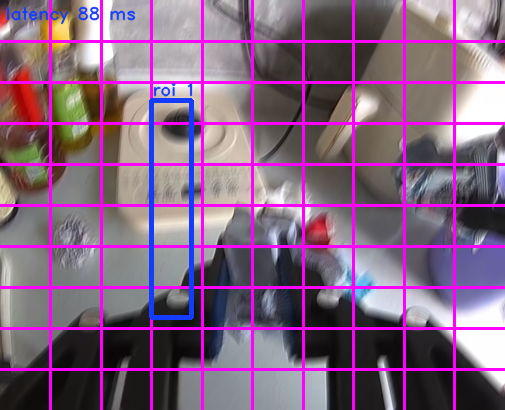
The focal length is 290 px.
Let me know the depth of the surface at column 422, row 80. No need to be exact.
27 centimetres
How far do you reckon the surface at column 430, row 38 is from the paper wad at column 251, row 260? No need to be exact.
32 centimetres
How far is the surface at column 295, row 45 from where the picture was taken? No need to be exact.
39 centimetres
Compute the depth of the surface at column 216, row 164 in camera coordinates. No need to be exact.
34 centimetres
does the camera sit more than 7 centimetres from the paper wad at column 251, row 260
yes
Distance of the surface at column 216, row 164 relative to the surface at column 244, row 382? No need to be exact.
24 centimetres
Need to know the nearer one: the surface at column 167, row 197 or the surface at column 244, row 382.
the surface at column 244, row 382
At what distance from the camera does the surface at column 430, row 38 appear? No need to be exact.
24 centimetres
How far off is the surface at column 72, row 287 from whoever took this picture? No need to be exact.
24 centimetres
